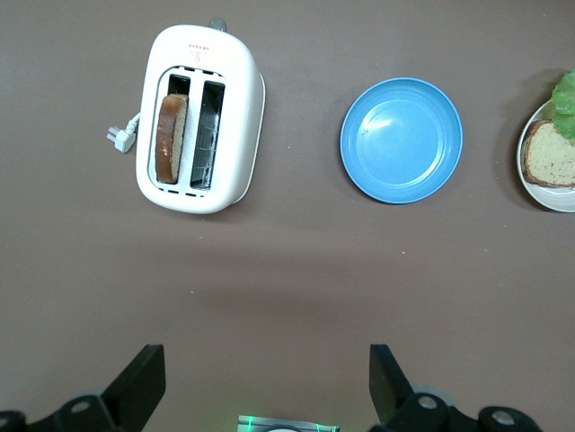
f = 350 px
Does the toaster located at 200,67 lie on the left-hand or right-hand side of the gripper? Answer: left
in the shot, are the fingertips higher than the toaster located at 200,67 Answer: no
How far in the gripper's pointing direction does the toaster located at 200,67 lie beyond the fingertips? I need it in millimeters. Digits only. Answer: 263
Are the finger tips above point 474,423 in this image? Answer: yes
